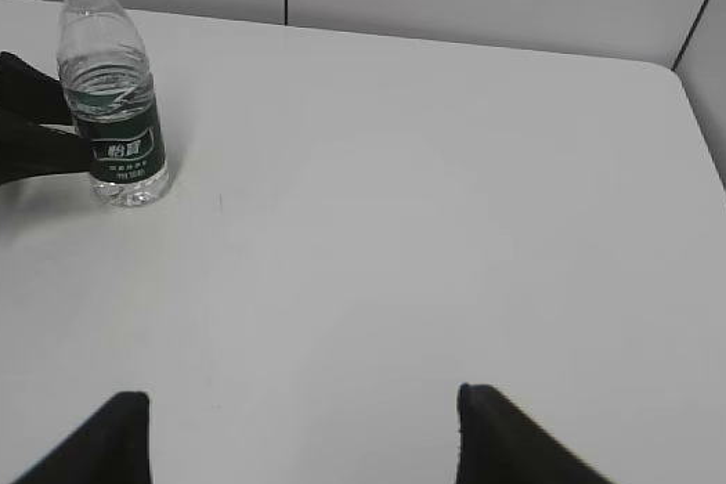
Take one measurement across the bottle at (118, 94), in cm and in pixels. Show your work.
Actual size: about 5.6 cm
Endpoints: (69, 107), (153, 86)
Size in pixels = sqrt((153 - 69)^2 + (107 - 86)^2) = 87 px
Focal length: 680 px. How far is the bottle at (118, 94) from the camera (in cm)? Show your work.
Distance = focal length * actual size / size in pixels = 680 * 5.6 / 87 = 43.8 cm
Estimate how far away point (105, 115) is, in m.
0.432
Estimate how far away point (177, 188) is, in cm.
51.5
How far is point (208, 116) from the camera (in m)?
0.574
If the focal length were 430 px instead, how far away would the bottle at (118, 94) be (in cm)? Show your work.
Distance = focal length * actual size / size in pixels = 430 * 5.6 / 87 = 27.7 cm
